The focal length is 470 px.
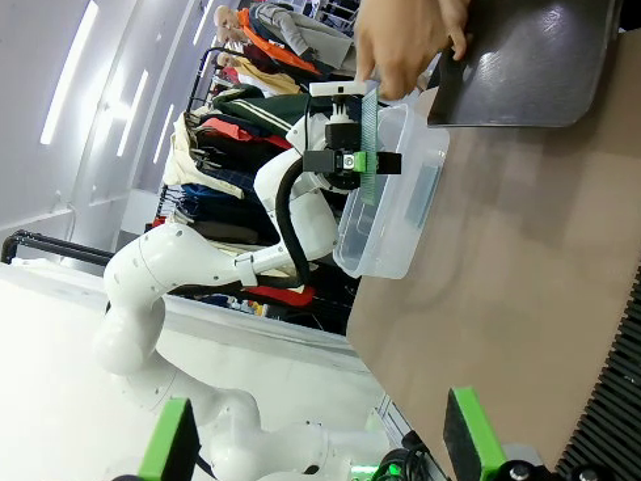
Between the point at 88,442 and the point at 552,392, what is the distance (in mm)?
1716

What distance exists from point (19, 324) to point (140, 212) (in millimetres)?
3388

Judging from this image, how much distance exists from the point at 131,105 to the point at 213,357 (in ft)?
9.92

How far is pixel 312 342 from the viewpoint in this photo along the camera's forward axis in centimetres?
219.5

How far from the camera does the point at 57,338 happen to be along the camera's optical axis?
1.55 m

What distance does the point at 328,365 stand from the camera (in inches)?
78.51

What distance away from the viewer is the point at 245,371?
1915 millimetres

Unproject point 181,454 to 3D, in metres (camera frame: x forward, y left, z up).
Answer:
(0.118, 0.038, -0.059)

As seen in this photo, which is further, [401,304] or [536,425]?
[401,304]

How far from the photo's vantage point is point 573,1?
18.01 inches

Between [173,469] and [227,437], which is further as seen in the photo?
[227,437]

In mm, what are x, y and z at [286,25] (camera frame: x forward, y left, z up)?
(2689, 202, 1311)

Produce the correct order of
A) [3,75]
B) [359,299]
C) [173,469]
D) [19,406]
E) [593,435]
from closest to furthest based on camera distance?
[173,469], [593,435], [359,299], [19,406], [3,75]

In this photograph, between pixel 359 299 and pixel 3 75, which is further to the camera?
pixel 3 75

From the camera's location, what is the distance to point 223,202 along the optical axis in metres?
1.85

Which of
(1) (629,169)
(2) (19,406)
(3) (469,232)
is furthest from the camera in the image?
(2) (19,406)

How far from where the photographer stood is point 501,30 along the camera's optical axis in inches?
23.86

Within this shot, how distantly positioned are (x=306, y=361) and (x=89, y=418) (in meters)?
0.92

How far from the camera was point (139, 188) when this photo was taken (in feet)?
16.27

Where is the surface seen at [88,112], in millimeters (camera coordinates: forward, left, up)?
(3105, 1685, 958)

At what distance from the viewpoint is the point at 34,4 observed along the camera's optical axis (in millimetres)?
1857

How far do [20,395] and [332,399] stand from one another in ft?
4.32

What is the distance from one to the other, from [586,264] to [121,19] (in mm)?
3671
